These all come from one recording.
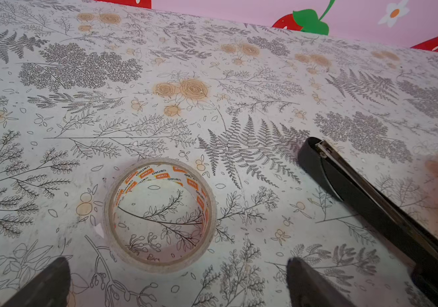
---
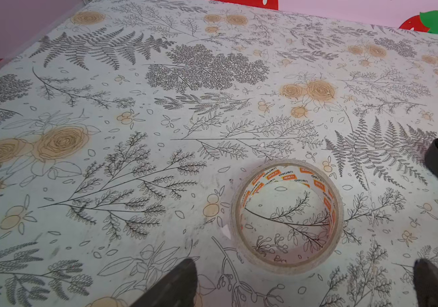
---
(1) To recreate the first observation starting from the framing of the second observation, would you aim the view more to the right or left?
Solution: right
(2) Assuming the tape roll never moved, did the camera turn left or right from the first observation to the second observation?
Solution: left
